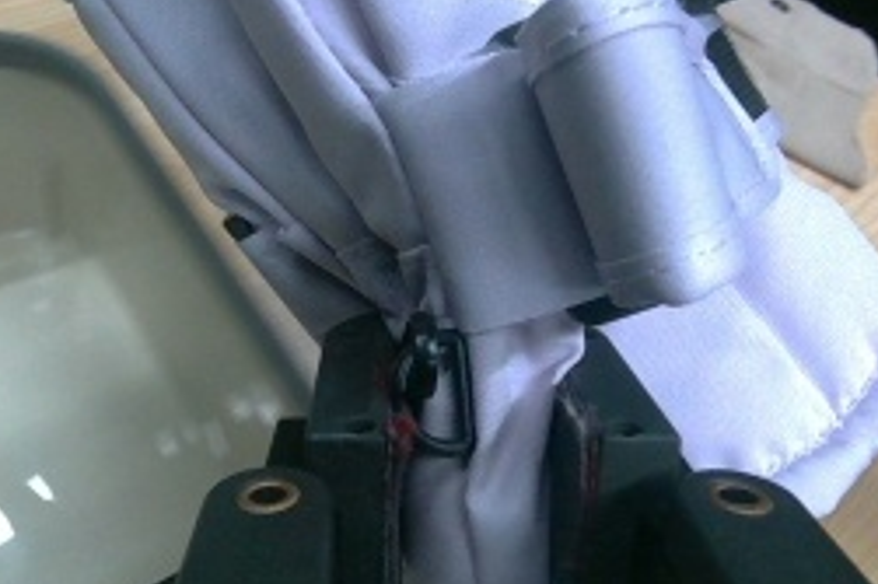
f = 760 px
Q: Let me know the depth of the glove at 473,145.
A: 8.0 cm.
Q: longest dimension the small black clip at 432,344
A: 1.6 cm.
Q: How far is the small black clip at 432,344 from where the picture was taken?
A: 8.6 cm.
